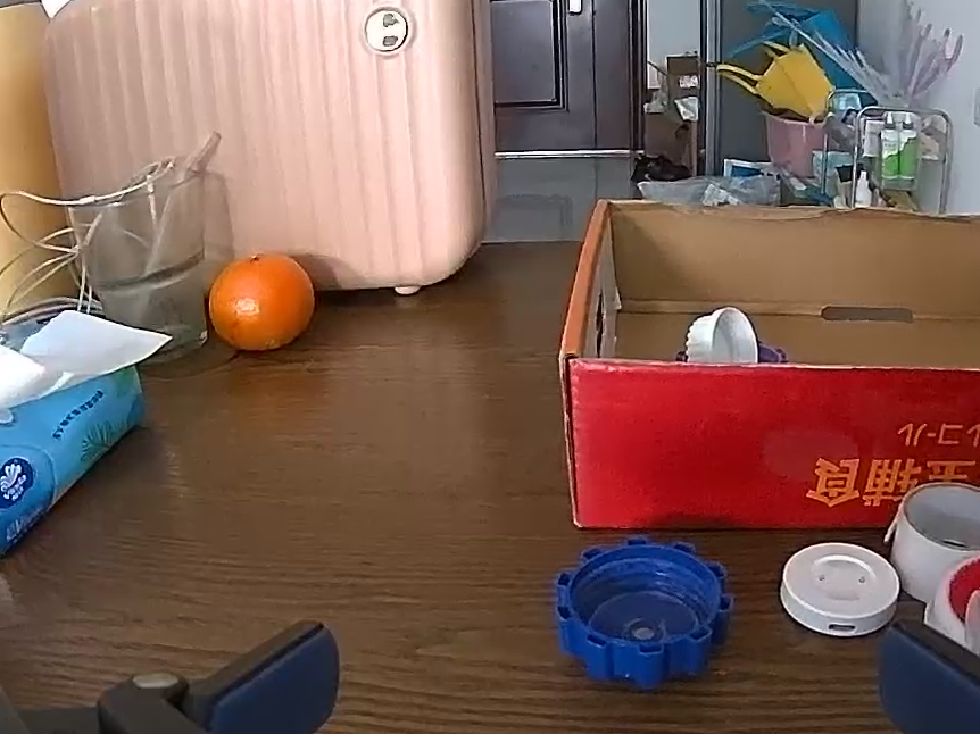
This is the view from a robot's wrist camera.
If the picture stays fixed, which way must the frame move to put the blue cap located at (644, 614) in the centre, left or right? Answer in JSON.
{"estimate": "right"}
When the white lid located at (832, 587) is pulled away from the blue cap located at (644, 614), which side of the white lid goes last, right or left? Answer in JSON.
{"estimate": "left"}
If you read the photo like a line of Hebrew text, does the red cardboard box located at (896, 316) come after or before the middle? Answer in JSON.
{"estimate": "before"}
